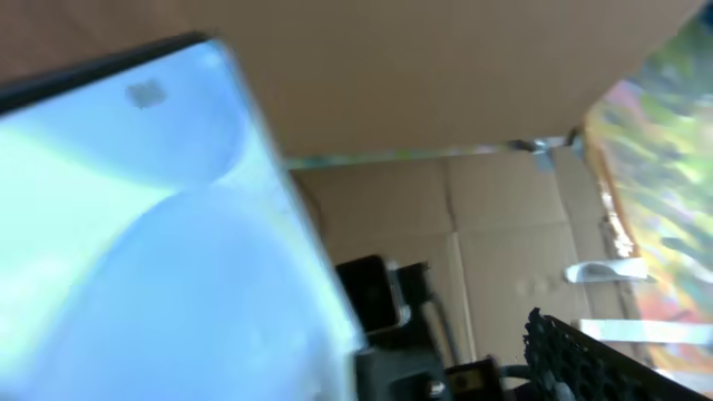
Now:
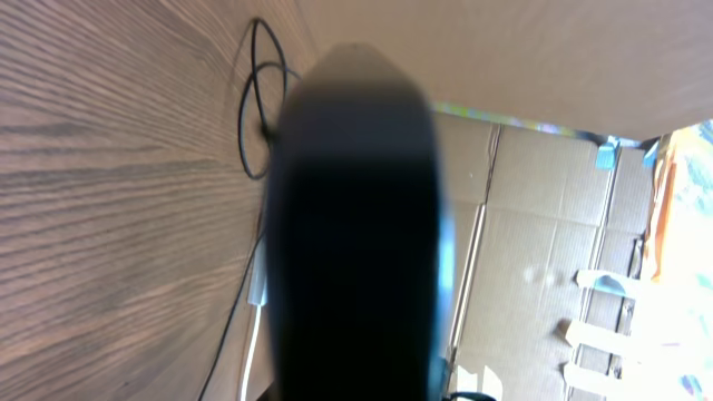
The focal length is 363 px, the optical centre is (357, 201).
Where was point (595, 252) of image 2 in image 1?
[571, 246]
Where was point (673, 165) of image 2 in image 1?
[599, 151]
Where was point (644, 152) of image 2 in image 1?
[570, 147]
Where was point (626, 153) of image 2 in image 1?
[557, 152]
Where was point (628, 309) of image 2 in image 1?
[626, 290]
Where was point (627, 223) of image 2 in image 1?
[586, 211]
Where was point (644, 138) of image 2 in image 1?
[565, 131]
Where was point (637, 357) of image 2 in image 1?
[658, 338]
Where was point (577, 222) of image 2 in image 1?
[544, 223]
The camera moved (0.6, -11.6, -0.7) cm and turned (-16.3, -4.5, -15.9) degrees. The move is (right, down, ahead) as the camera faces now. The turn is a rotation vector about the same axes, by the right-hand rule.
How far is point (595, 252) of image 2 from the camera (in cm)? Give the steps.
Match in image 1: (571, 246)
Lens distortion: small
Without the rotation = (571, 246) rotated by (16.3, 4.5, 15.9) degrees = (600, 206)
Shift in y = 206 − 252 = -46 px
Pixels from centre = 206 − 201 = 5 px
Depth = (focal length × move down − pixels from centre × move ahead) ÷ shift = (363 × (-11.6) − 5 × (-0.7)) ÷ (-46) = (-4210.8 − (-3.5)) ÷ (-46) = -4207.3 ÷ (-46) = 91.5 cm
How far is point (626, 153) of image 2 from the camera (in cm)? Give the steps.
Match in image 1: (557, 152)
Lens distortion: small
Without the rotation = (557, 152) rotated by (16.3, 4.5, 15.9) degrees = (631, 106)
Shift in y = 106 − 153 = -47 px
Pixels from centre = 106 − 201 = -95 px
Depth = (focal length × move down − pixels from centre × move ahead) ÷ shift = (363 × (-11.6) − (-95) × (-0.7)) ÷ (-47) = (-4210.8 − 66.5) ÷ (-47) = -4277.3 ÷ (-47) = 91.0 cm
